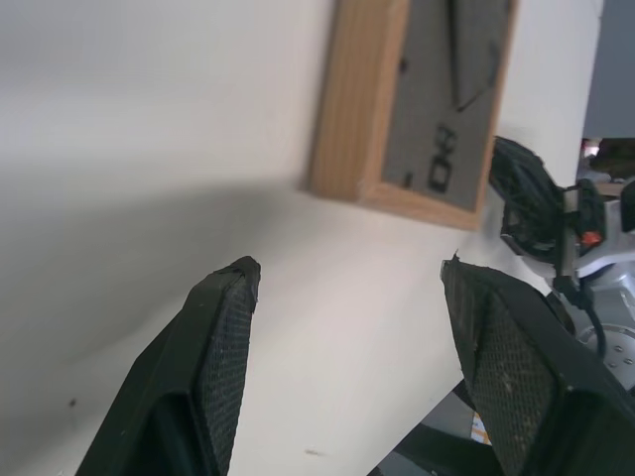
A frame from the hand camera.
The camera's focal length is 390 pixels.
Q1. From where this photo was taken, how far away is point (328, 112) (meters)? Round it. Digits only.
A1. 0.14

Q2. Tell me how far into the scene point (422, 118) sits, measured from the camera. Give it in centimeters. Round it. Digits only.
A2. 15

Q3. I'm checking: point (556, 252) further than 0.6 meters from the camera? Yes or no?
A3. no

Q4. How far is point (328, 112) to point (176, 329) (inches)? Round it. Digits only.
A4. 4

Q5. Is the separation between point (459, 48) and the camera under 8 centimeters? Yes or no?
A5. no

